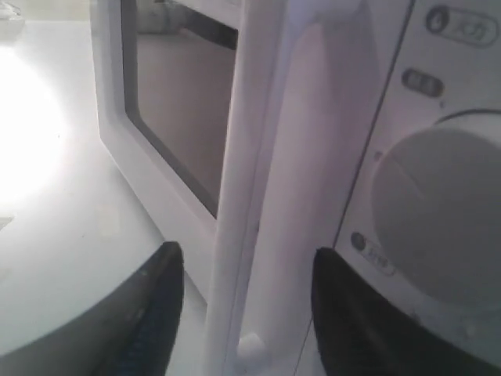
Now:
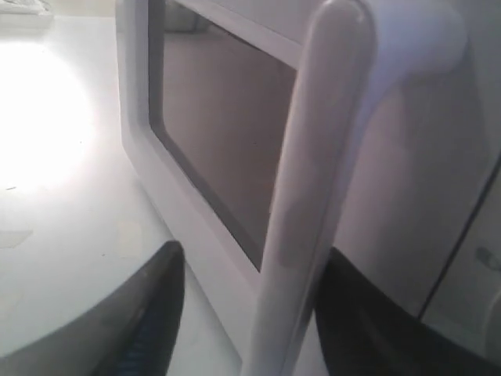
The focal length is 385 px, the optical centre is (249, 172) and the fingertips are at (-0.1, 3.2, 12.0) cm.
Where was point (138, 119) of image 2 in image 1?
[115, 109]
